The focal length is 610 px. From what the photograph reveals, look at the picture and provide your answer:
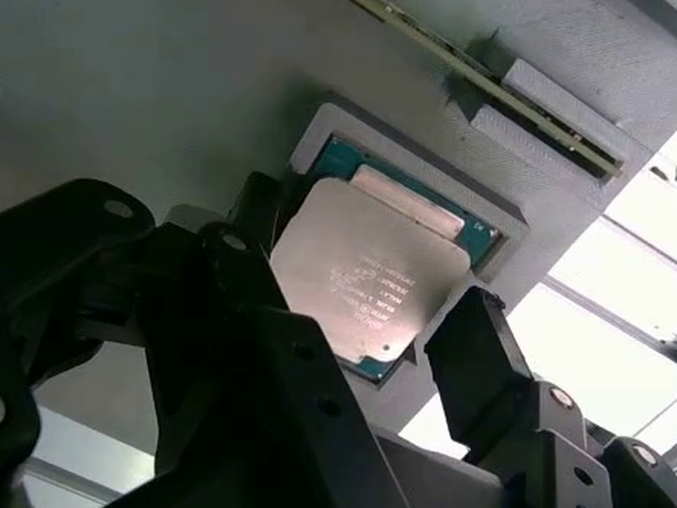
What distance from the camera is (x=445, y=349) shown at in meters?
0.144

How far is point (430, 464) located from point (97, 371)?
13.0 cm

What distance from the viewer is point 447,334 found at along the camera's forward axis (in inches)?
5.78

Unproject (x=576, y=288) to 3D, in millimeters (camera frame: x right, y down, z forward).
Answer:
(68, 10, 172)

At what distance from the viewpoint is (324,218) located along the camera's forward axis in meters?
0.142

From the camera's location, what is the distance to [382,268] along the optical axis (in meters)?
0.147

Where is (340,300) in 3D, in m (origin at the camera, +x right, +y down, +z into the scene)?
(0.000, 0.012, 0.152)

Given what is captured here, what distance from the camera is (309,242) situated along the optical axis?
0.473 ft

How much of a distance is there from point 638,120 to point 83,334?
128mm

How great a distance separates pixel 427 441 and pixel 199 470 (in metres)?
0.141

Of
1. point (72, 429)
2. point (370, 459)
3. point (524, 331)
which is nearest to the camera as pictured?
point (370, 459)

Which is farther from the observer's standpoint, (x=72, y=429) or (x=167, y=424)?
(x=72, y=429)

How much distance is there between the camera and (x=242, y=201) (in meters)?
0.135

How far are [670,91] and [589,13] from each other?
2.7 centimetres

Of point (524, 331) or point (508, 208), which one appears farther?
point (524, 331)

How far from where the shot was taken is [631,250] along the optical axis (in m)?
0.167

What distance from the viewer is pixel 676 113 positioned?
0.467ft

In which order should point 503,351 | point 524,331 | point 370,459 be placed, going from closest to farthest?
point 370,459 → point 503,351 → point 524,331

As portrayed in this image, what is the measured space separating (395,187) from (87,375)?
113mm

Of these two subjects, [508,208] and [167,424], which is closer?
[167,424]

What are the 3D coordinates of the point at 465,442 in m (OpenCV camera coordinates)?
(0.026, 0.038, 0.121)

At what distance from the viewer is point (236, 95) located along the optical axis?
14.4cm

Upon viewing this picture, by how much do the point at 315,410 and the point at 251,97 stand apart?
0.299 feet
